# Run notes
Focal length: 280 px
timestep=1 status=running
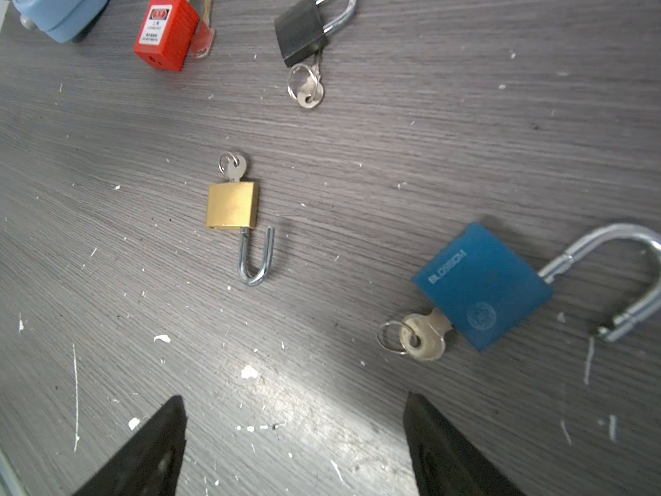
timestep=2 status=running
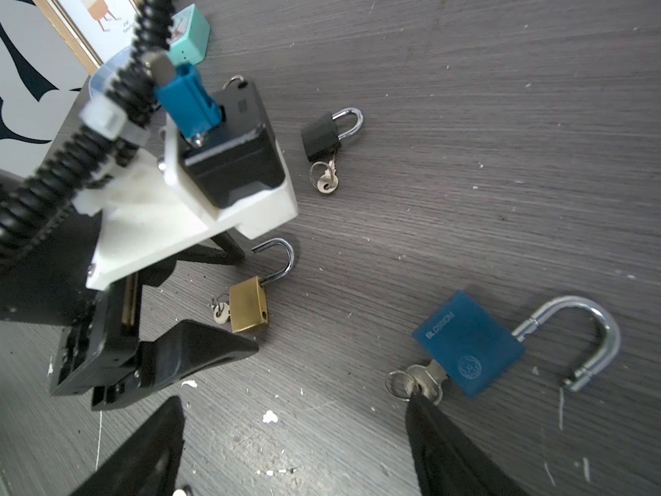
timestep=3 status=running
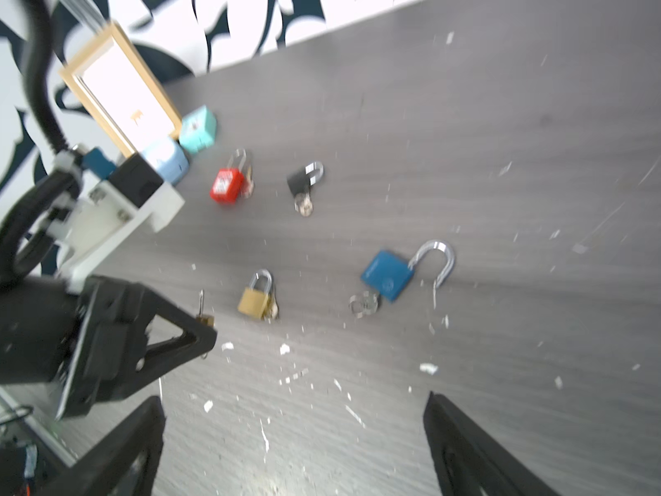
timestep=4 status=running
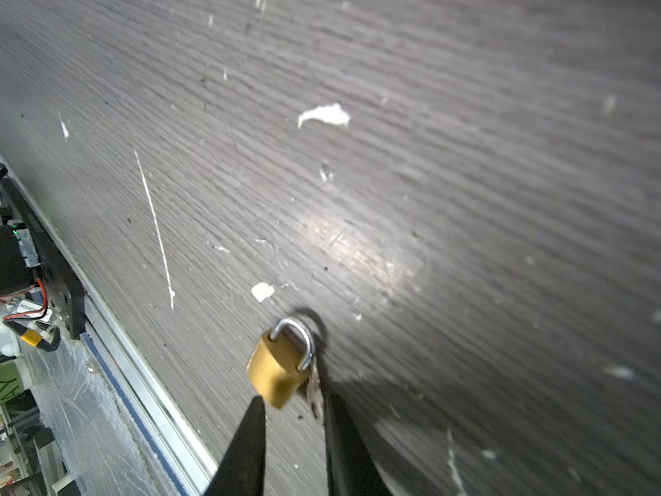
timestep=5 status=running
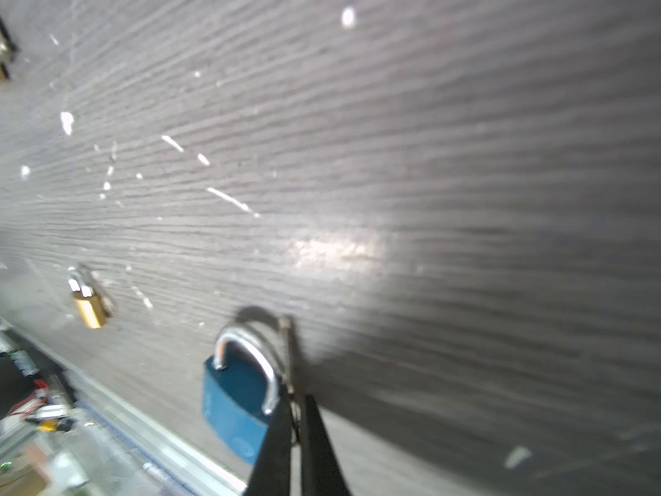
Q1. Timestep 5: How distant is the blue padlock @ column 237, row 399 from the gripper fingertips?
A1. 0.023 m

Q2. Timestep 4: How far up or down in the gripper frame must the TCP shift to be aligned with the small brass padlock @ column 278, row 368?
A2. up: 0.013 m

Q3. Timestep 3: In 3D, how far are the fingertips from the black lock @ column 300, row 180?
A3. 0.304 m

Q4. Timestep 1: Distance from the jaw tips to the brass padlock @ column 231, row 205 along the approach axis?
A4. 0.108 m

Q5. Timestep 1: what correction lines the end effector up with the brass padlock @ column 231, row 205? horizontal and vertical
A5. left: 0.040 m, up: 0.032 m

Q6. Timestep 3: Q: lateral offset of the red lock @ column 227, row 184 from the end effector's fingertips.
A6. left: 0.101 m

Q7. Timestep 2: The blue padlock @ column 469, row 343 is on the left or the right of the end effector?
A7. right

